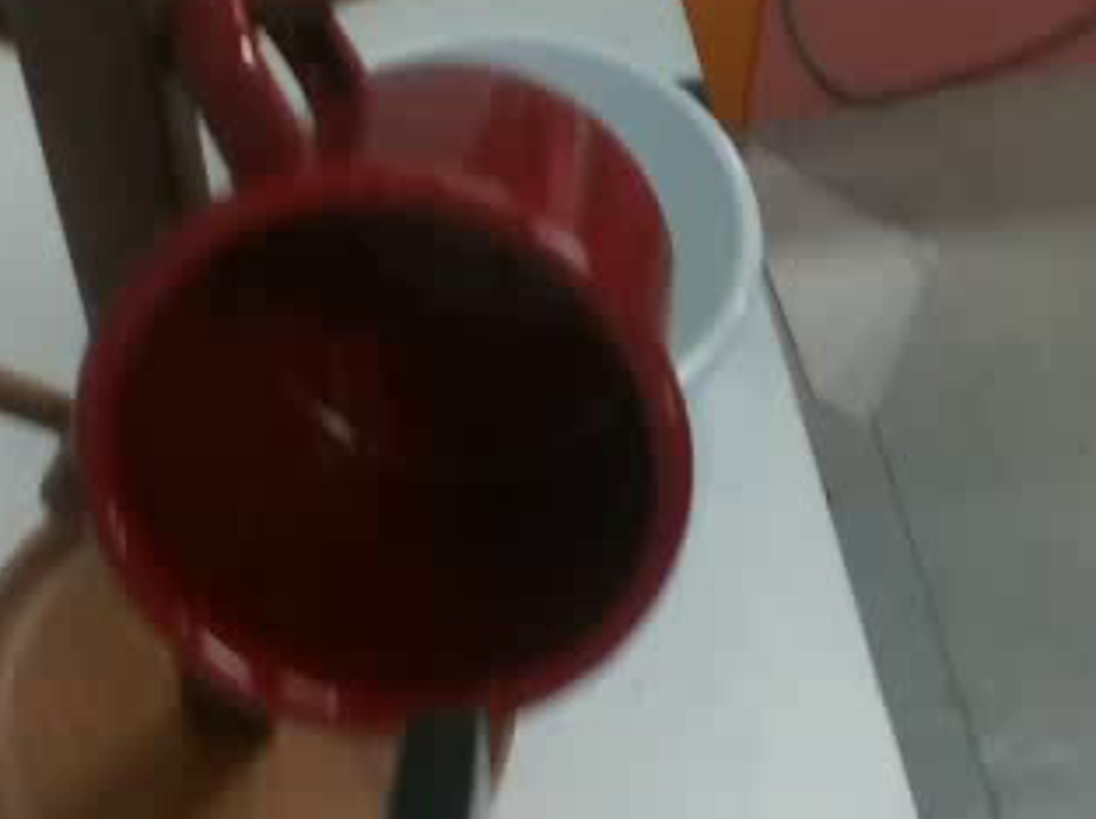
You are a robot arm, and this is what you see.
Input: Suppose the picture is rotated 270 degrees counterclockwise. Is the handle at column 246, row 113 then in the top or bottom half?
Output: top
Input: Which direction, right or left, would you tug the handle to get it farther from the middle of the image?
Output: left
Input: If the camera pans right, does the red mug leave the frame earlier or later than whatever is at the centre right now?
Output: earlier
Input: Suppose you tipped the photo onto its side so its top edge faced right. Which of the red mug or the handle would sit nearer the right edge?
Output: the handle
